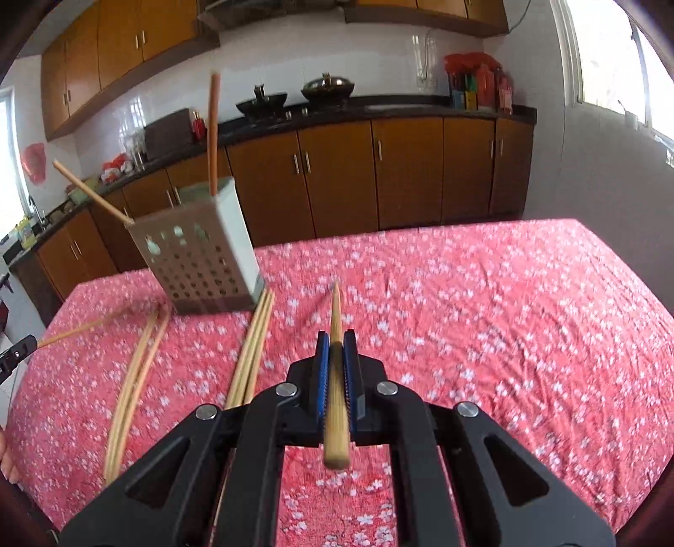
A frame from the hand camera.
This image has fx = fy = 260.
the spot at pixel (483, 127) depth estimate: 1.14 m
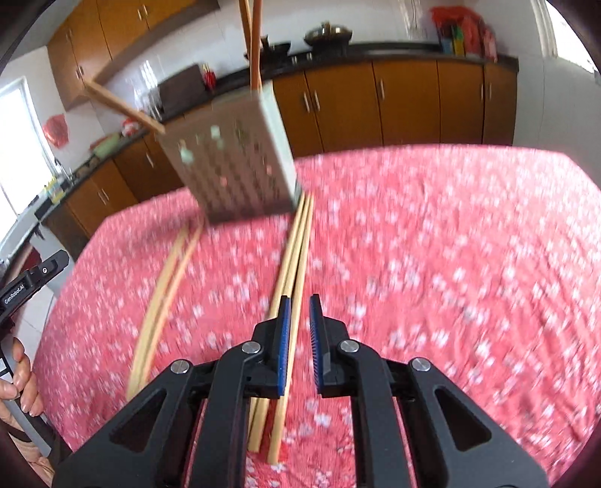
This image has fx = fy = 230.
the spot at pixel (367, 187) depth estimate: 0.27 m
